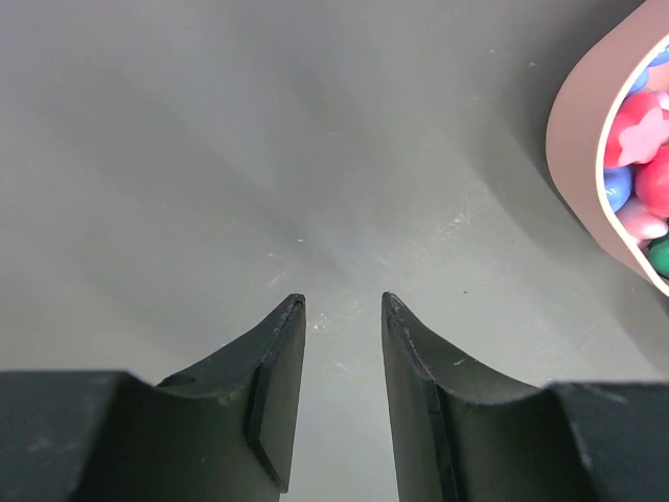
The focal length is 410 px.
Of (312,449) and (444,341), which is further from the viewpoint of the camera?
(312,449)

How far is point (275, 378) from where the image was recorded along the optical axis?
8.4 cm

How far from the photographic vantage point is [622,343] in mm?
194

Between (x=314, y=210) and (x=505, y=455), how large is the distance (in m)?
0.14

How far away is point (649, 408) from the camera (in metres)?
0.03

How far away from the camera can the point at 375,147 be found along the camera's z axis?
0.520 ft

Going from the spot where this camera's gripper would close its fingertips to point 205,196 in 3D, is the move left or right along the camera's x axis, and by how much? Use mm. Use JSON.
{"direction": "left", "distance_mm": 56}

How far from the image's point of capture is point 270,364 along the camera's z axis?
84 mm

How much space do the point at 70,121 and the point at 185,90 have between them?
0.05m

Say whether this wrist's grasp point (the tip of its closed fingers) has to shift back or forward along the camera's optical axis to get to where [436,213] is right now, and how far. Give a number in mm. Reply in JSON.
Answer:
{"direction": "forward", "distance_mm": 20}

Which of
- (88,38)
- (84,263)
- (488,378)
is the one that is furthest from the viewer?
(84,263)

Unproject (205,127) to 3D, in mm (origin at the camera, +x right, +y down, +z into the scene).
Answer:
(-51, -48, 155)

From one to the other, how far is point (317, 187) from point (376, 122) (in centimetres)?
3.4

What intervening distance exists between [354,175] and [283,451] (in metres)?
0.10

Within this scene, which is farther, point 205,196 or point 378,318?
point 378,318

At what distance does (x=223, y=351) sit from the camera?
9.2cm

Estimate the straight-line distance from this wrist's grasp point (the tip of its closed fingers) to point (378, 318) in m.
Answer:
0.04

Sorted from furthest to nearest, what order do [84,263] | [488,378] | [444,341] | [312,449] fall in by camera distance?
[312,449]
[84,263]
[444,341]
[488,378]

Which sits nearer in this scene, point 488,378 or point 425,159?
point 488,378

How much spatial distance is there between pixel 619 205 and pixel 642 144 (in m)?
0.02

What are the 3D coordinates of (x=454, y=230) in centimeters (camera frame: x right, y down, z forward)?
(4.8, -0.9, 17.2)

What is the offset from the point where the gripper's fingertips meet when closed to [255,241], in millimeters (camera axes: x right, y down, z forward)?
(-37, -24, 24)

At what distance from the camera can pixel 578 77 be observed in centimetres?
13.3

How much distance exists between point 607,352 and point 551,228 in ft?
0.25

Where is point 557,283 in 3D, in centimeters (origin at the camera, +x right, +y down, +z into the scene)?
(9.8, 1.4, 18.2)

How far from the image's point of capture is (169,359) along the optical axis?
197 millimetres

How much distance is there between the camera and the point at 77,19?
0.14 m
